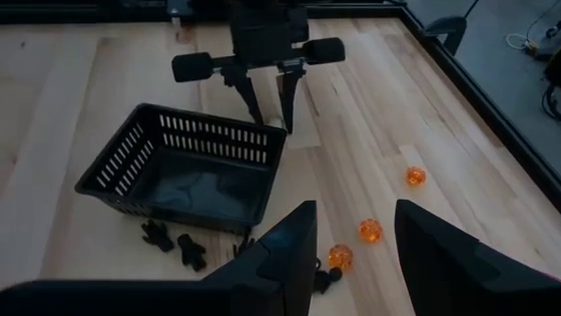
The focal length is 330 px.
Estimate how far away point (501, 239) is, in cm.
34.8
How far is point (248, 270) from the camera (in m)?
0.061
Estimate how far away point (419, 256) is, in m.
0.084
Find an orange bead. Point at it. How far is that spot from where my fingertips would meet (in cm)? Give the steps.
Where the fingertips would meet: pixel (356, 214), depth: about 10.9 cm
Orange bead: pixel (342, 255), depth: about 30.4 cm
Ahead = object depth - fingertip depth = 30.4 - 10.9 = 19.5 cm
Right of the fingertips: about 0.6 cm
Down from the fingertips: about 7.2 cm
Distance = sqrt(ahead^2 + right^2 + down^2) = sqrt(19.5^2 + 0.6^2 + 7.2^2) = 20.8 cm
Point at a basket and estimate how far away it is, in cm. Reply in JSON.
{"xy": [183, 168], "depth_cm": 34.8}
